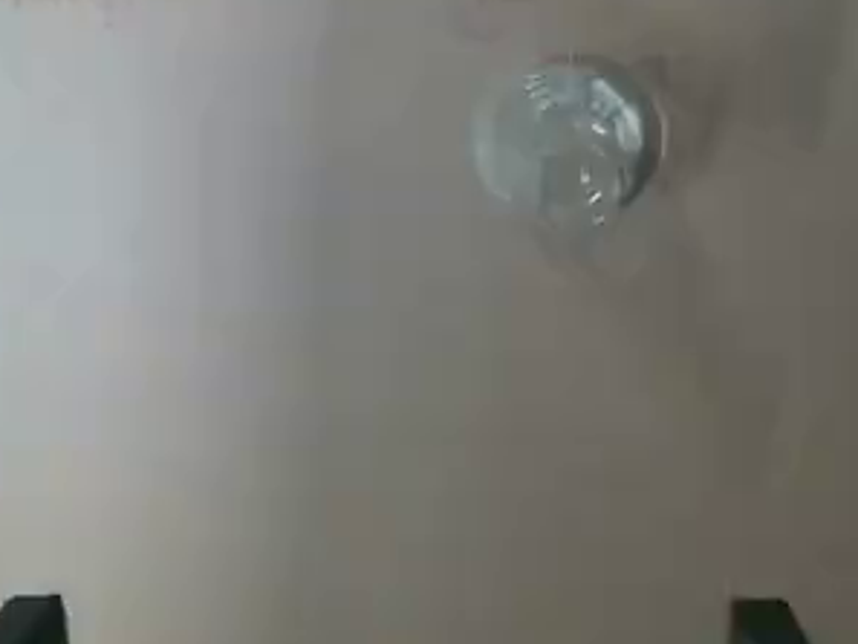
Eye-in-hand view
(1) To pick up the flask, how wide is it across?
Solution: 0.097m
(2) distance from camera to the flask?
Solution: 0.588m
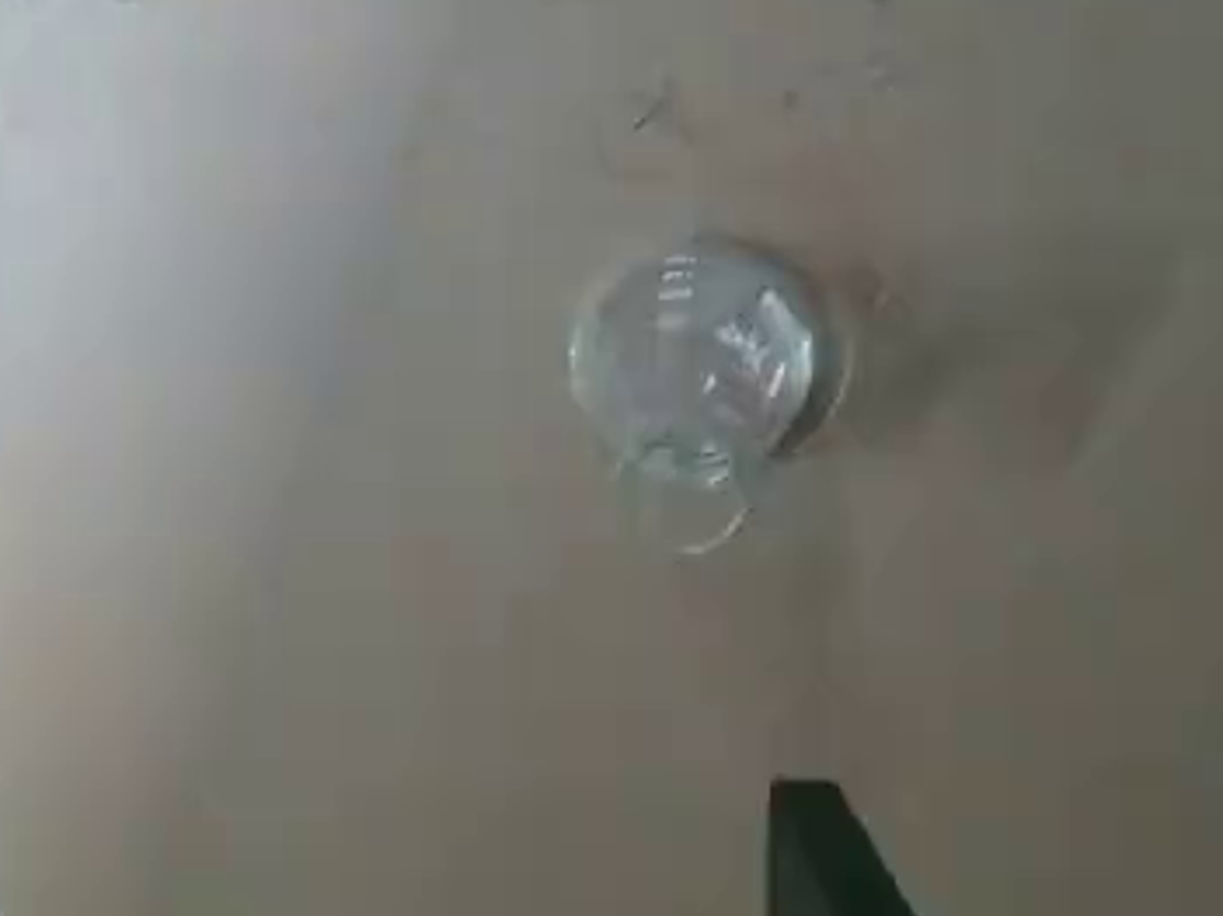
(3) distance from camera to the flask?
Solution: 0.487m
